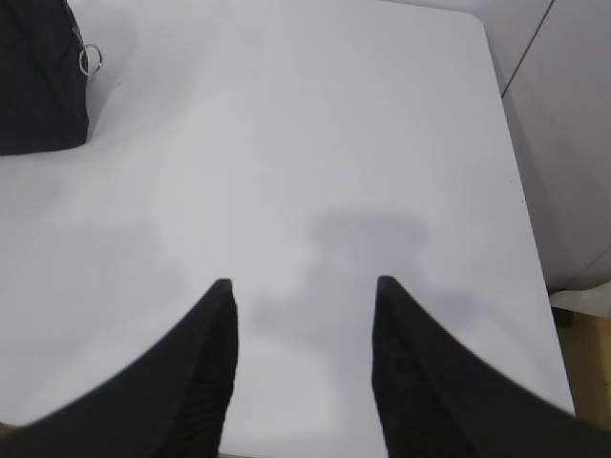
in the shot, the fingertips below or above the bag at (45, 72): below
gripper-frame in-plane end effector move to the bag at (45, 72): left: 207 millimeters and up: 17 millimeters
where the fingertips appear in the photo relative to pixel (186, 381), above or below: above
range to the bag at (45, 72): 390 millimeters
